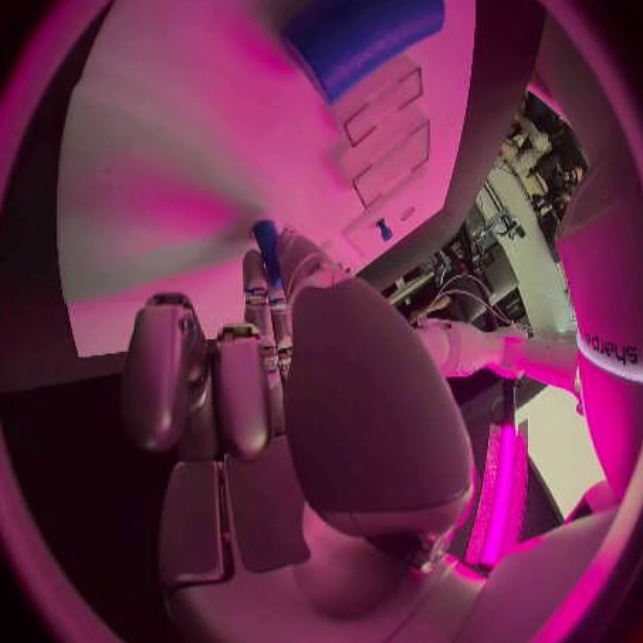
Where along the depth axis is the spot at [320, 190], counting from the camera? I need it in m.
Its depth is about 0.134 metres.

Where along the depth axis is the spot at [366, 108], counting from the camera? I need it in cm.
The spot at [366, 108] sits about 7.9 centimetres away.

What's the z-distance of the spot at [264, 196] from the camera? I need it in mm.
Roughly 112 millimetres from the viewpoint.

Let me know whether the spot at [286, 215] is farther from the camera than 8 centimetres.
Yep.

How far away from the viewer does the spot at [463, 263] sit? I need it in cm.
It's about 59.4 centimetres away.

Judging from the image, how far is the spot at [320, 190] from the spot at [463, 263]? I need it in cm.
About 71.5 centimetres apart.

